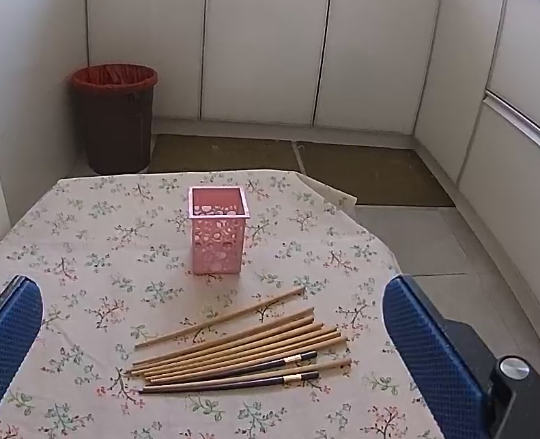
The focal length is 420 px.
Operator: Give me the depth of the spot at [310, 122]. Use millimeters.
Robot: 1499 millimeters
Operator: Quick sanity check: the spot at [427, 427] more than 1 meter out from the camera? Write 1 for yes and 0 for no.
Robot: 0
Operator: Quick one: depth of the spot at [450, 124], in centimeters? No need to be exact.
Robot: 128 centimeters
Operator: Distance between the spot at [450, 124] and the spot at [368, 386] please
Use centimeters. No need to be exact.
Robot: 107 centimeters
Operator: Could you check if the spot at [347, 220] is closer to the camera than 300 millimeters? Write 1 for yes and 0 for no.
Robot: 0
